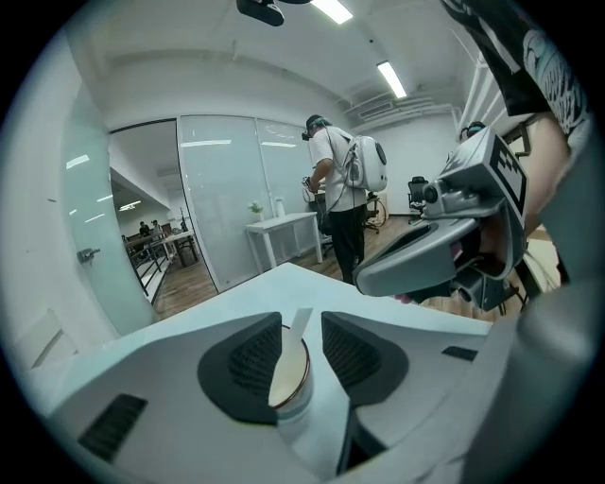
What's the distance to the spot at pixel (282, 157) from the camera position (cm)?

200.8cm.

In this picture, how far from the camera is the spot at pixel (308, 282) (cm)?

34.6cm.

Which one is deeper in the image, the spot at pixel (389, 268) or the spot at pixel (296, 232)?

The spot at pixel (296, 232).

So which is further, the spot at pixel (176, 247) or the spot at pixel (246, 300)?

The spot at pixel (176, 247).

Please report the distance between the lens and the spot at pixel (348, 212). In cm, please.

103.2cm.

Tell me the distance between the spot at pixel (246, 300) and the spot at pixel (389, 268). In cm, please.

30.7cm.

